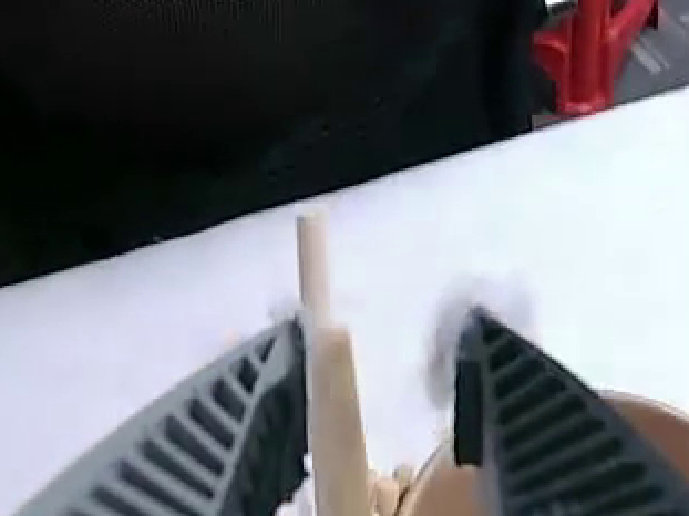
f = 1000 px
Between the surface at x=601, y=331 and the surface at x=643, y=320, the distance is 0.019 metres.
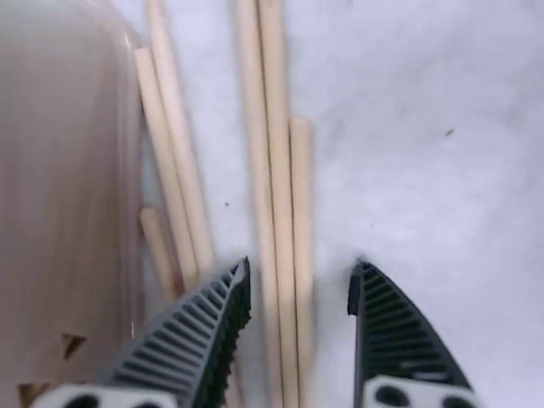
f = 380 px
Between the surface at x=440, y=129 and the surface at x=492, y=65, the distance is 0.022 metres.
